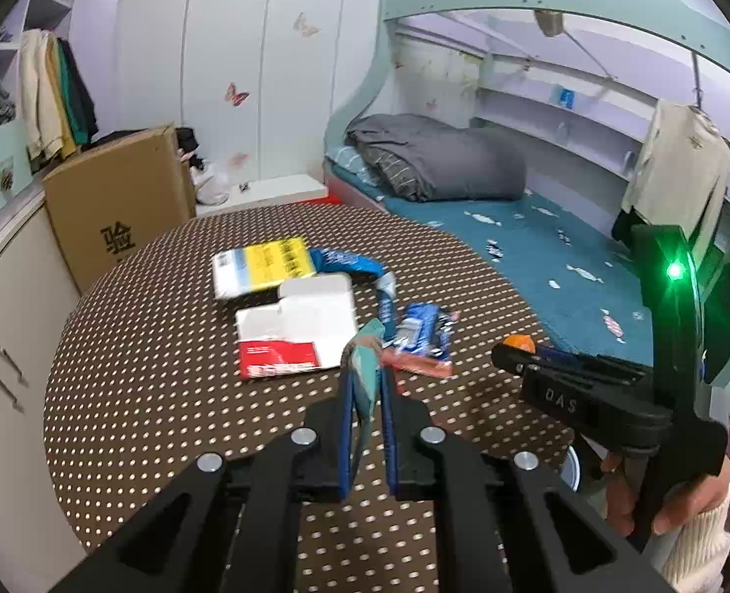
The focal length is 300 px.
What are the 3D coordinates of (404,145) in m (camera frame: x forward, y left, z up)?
(1.267, -0.181, 0.692)

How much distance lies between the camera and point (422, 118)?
1616mm

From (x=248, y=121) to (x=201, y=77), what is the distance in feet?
1.206

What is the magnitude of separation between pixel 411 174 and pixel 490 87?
131.4cm

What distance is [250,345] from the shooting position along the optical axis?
0.240 meters

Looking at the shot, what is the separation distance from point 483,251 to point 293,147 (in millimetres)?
1166

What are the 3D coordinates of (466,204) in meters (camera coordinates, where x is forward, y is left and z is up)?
(1.366, -0.488, 0.445)

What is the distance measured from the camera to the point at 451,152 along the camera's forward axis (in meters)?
1.277

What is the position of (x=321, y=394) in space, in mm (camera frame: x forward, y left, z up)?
(232, 35, -78)

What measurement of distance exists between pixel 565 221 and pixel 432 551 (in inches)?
69.92

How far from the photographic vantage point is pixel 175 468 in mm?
163

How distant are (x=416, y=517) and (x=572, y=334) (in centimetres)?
76.7

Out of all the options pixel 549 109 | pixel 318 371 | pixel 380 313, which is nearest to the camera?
pixel 318 371

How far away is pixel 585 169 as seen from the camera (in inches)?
53.66

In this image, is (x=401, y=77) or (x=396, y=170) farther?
(x=401, y=77)

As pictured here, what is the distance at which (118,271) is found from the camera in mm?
332

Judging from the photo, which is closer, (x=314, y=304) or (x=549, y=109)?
(x=314, y=304)

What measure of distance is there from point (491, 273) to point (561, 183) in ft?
5.673

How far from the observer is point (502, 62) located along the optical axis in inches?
60.61

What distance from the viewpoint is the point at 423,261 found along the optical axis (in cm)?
39.6

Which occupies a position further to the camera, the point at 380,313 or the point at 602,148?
the point at 602,148

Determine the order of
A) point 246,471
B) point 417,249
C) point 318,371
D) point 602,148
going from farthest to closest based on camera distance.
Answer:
point 602,148 > point 417,249 > point 318,371 > point 246,471

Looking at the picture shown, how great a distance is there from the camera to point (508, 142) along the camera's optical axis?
1429mm
